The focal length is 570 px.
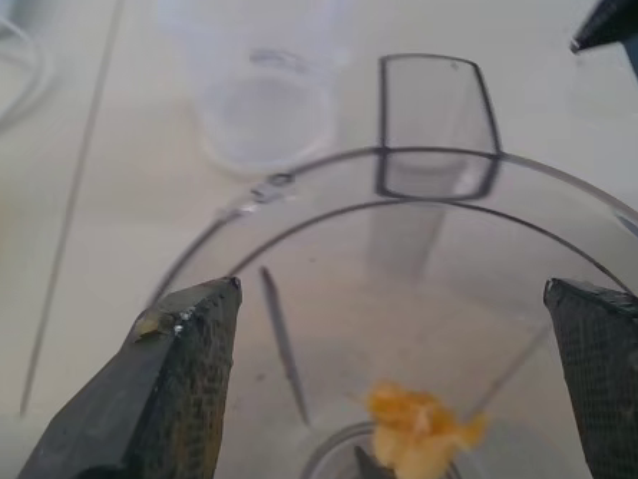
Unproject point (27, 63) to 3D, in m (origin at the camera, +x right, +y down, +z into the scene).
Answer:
(-0.203, -0.123, 0.399)

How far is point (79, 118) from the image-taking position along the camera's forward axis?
37.3 cm

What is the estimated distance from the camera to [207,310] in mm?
82

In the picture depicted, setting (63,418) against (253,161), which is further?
(253,161)

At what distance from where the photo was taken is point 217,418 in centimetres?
8.6

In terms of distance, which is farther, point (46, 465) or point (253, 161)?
point (253, 161)

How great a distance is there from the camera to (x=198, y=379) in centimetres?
7.6

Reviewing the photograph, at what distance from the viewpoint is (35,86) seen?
15.24 inches

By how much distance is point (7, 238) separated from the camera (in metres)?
0.325

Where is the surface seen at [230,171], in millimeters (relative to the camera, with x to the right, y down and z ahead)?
(-54, -42, 345)

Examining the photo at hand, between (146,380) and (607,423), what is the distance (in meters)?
0.062

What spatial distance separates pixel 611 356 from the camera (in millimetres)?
77

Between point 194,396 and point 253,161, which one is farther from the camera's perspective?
point 253,161

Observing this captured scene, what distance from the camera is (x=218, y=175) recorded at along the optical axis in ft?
1.132

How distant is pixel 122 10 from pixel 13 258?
216 mm

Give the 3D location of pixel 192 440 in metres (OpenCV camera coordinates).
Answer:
(-0.016, 0.026, 0.072)

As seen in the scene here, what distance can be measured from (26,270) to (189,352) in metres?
0.283

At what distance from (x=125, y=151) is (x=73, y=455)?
0.326m

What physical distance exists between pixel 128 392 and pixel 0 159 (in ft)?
1.140

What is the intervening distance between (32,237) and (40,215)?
15mm

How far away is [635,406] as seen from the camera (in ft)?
0.228
